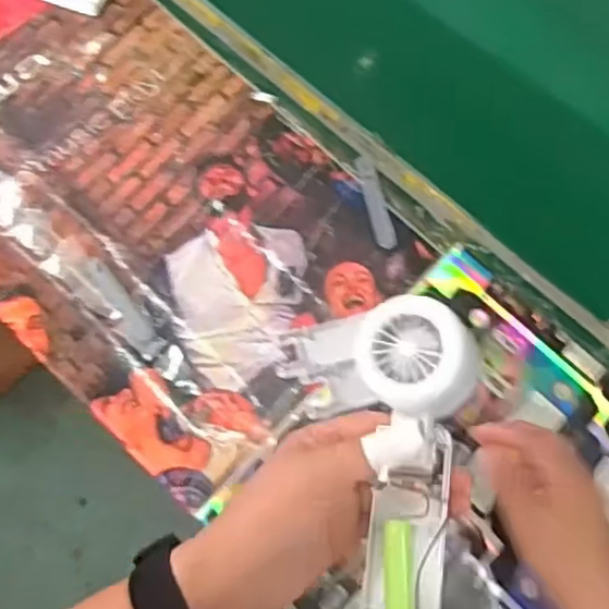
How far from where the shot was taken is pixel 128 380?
0.649 m

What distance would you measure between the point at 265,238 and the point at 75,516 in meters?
0.919

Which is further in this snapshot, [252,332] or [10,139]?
[10,139]

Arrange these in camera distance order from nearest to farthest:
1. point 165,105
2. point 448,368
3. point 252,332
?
point 448,368 → point 252,332 → point 165,105

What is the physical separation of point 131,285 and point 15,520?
884 mm

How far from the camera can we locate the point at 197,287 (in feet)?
2.215

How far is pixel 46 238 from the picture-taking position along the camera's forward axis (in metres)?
0.701

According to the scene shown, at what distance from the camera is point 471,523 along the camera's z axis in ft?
1.907

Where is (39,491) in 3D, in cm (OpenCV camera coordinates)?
(-45.9, 32.1, 139.4)

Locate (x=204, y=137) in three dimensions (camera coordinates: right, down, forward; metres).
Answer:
(-0.096, -0.168, 0.716)

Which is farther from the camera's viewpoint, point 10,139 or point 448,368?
point 10,139

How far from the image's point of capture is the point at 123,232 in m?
0.693

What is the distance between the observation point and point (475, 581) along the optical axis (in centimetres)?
57.5

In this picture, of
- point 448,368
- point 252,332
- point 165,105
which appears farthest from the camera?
point 165,105

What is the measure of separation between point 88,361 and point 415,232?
31.0 centimetres

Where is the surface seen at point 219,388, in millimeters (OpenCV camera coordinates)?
(-69, 67, 640)

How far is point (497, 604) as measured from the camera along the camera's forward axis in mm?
569

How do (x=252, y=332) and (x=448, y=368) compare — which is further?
(x=252, y=332)

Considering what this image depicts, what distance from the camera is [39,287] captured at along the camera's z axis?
2.232ft

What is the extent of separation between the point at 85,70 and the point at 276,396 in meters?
0.395

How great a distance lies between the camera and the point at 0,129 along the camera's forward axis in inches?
29.15

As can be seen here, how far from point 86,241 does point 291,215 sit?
18.9cm

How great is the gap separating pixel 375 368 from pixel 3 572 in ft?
4.096
